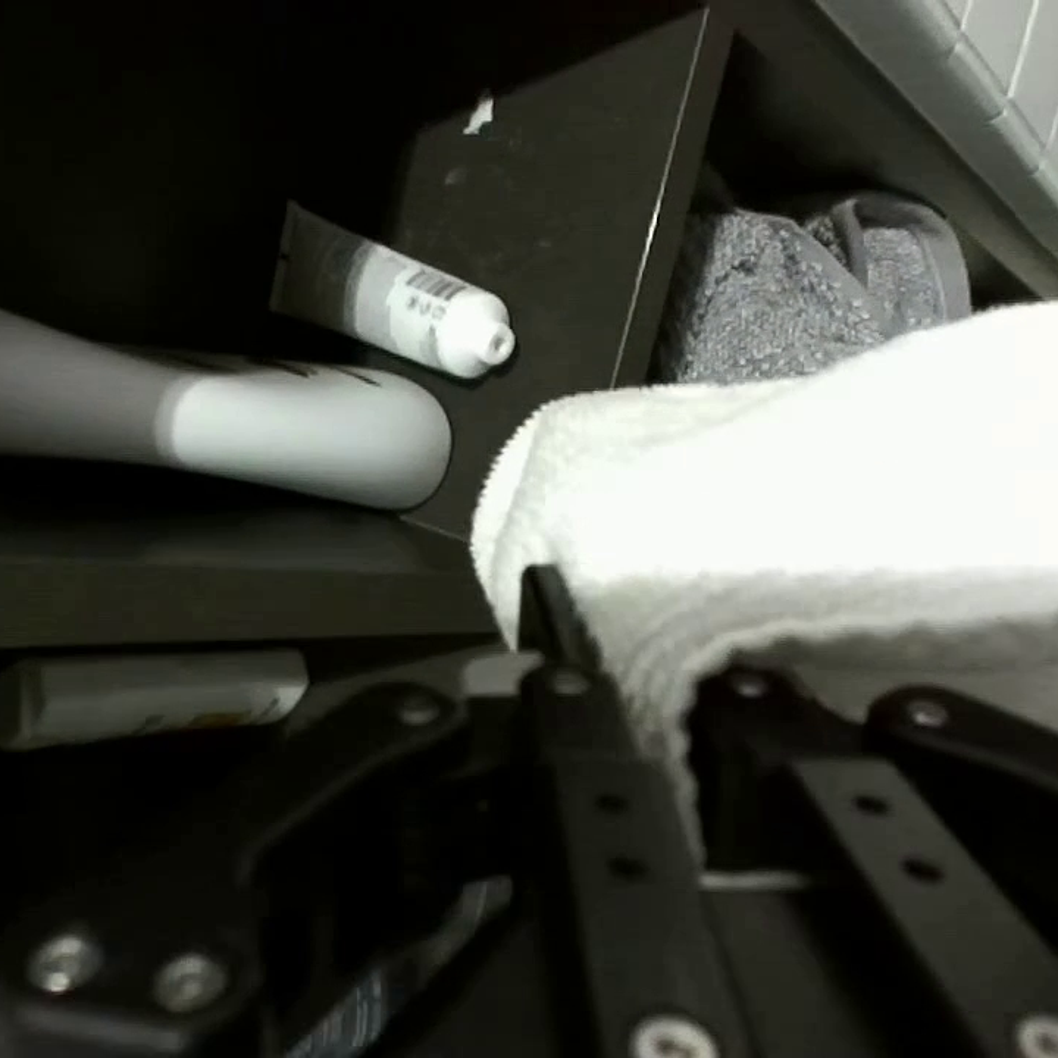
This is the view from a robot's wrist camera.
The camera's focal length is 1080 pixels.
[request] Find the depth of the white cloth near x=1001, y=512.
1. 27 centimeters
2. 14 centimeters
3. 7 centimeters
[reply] 2
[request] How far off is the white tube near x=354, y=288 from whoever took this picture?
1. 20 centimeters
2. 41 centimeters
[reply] 2
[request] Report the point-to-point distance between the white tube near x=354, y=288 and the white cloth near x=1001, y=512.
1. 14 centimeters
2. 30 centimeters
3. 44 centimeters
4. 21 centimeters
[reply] 2
